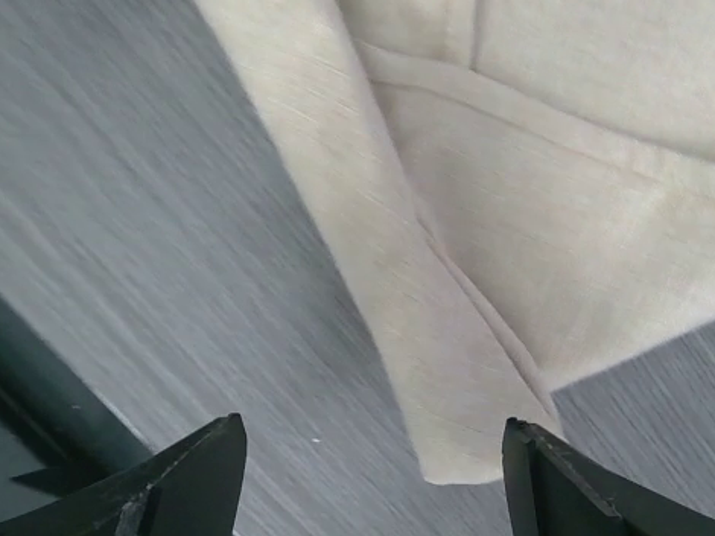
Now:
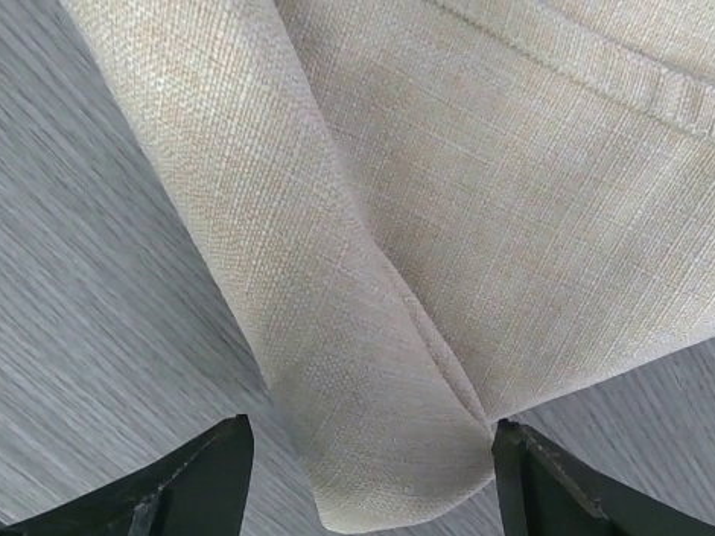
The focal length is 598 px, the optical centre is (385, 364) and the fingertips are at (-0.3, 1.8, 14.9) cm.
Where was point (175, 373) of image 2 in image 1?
[307, 364]
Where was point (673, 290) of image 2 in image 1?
[659, 289]
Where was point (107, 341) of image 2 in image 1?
[263, 341]
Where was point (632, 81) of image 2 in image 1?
[616, 150]
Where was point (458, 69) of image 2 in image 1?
[498, 149]
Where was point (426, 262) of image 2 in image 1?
[482, 276]
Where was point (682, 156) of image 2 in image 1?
[655, 196]
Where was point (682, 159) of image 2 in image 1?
[655, 198]
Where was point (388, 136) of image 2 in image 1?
[455, 193]
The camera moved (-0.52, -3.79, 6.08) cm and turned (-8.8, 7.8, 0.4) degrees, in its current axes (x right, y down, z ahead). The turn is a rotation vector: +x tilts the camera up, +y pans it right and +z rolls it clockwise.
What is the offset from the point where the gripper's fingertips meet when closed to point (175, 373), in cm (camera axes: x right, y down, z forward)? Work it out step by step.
Match in image 1: (307, 364)
Lens distortion: small
Corrected for the turn = (307, 364) rotated by (8.8, -7.8, -0.4) degrees = (220, 271)
Shift in y = 271 − 373 = -102 px
Pixels from centre = 271 − 364 = -93 px
Depth = (focal length × move down − pixels from centre × move ahead) ÷ shift = (598 × (-3.79) − (-93) × 6.08) ÷ (-102) = (-2266.42 − (-565.44)) ÷ (-102) = -1700.98 ÷ (-102) = 16.7 cm
Right of the camera = (x − centre x) × depth ÷ focal length = (175 − 385) × 16.7 ÷ 598 = -5.9 cm
Down from the camera = (y − centre y) × depth ÷ focal length = (373 − 364) × 16.7 ÷ 598 = 0.3 cm
Offset = (right, down, depth) − fingertips = (-5.9, 0.3, 16.7) − (-0.3, 1.8, 14.9) = (-5.6, -1.5, 1.8) cm
Between the fingers? no
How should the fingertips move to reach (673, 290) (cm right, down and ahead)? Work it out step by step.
Match in image 1: (659, 289)
Lens distortion: small
Corrected for the turn = (659, 289) rotated by (8.8, -7.8, -0.4) degrees = (572, 198)
Shift in x = 572 − 673 = -101 px
Pixels from centre = 572 − 385 = 187 px
Depth = (focal length × move right − pixels from centre × move ahead) ÷ shift = (598 × (-0.52) − 187 × 6.08) ÷ (-101) = (-310.96 − 1136.96) ÷ (-101) = -1447.92 ÷ (-101) = 14.3 cm
Right of the camera = (x − centre x) × depth ÷ focal length = (673 − 385) × 14.3 ÷ 598 = 6.9 cm
Down from the camera = (y − centre y) × depth ÷ focal length = (290 − 364) × 14.3 ÷ 598 = -1.8 cm
Offset = (right, down, depth) − fingertips = (6.9, -1.8, 14.3) − (-0.3, 1.8, 14.9) = (7.2, -3.6, -0.6) cm
Between the fingers? no
